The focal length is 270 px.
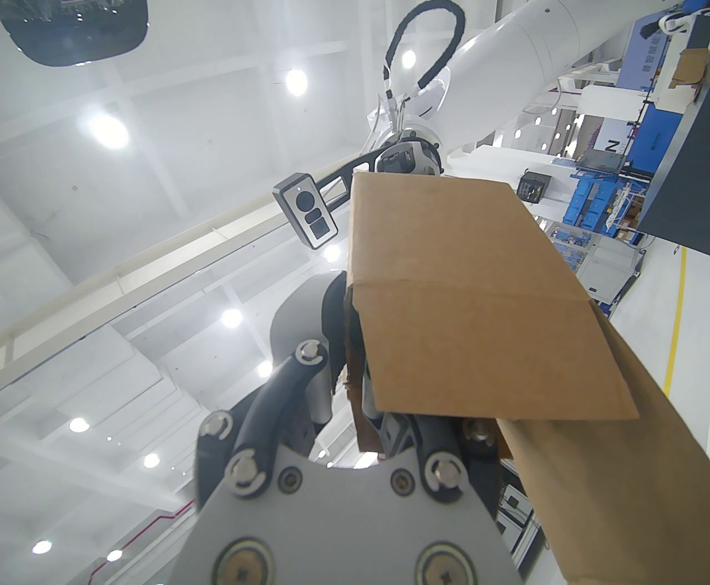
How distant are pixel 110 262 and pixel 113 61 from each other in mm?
2547

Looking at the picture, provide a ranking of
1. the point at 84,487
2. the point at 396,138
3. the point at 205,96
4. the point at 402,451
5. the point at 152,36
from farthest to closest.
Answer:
the point at 84,487 > the point at 205,96 > the point at 152,36 > the point at 396,138 > the point at 402,451

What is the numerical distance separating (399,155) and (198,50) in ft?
15.49

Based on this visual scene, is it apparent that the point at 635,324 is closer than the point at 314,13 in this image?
Yes

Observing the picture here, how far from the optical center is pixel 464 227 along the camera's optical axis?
4.49 inches

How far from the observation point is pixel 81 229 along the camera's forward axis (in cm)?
329.7

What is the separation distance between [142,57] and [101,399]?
484.0cm

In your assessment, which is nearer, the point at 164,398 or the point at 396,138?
the point at 396,138

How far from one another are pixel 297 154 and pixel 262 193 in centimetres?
99.7

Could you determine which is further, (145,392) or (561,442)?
(145,392)

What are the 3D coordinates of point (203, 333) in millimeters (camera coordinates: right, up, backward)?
(-2614, -689, -4801)

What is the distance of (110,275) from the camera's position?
11.369ft

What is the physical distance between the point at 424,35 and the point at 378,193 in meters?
7.33

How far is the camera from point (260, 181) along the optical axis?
4.69 metres

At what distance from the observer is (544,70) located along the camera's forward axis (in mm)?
262

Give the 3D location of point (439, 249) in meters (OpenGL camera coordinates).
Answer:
(0.037, 0.018, -0.104)

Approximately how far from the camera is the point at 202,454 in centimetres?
6.7

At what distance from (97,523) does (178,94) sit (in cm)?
760.5

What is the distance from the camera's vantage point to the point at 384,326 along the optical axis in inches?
3.29

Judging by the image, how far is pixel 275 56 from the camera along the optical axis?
3.87 m

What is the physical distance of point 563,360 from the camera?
79mm

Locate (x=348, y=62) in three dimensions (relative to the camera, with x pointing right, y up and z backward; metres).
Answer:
(0.027, 4.294, -4.666)

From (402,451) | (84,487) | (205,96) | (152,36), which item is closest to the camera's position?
(402,451)
